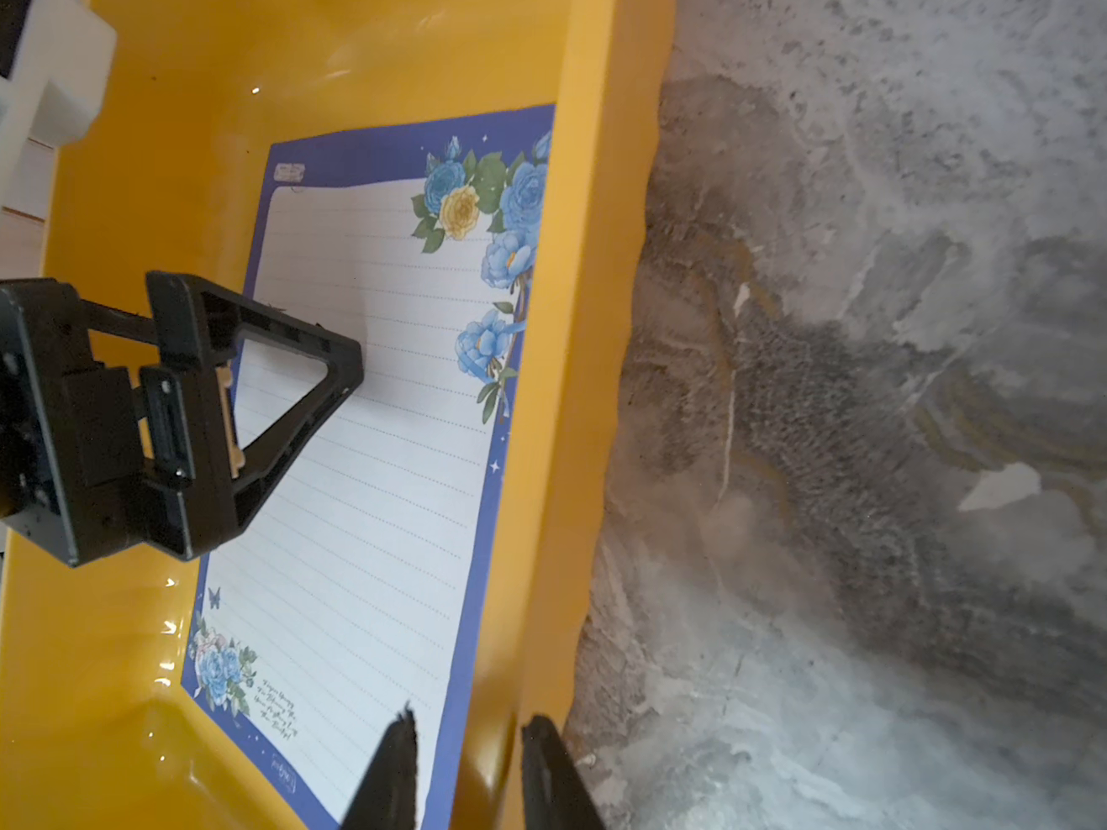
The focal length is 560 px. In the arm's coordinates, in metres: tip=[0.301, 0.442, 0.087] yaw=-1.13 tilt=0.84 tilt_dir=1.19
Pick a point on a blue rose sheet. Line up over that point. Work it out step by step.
Blue rose sheet: pixel (396, 237)
Spot straight below the gripper: (477, 752)
Offset right in the image ≈ -0.080 m
Offset up in the image ≈ 0.126 m
Image right, in the arm's axes = (cos(yaw), sin(yaw)) = (cos(-1.13), sin(-1.13)) = (0.427, -0.904)
Image up, in the arm's axes = (-sin(yaw), cos(yaw)) = (0.904, 0.427)
Move = offset right × image right + offset up × image up = -0.080 × (0.427, -0.904) + 0.126 × (0.904, 0.427) = (0.080, 0.126) m
New position = tip + move = (0.301, 0.442) + (0.080, 0.126) = (0.381, 0.568) m
Length of the move = √(0.080² + 0.126²) = 0.149 m
Lined up before moving (within 0.02 m)? 0.149 ≥ 0.02, so no
